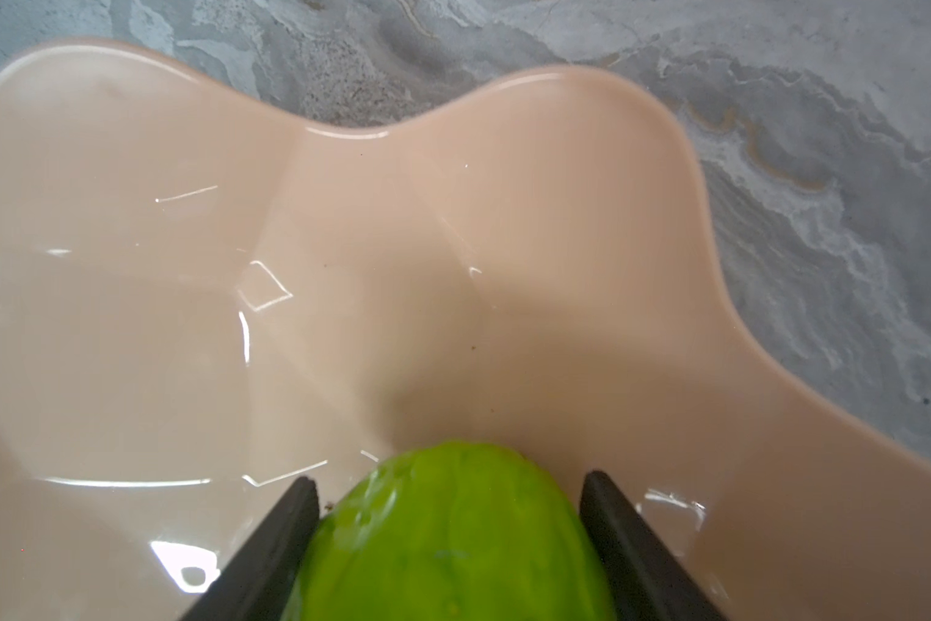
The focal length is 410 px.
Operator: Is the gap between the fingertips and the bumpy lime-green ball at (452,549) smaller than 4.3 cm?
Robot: Yes.
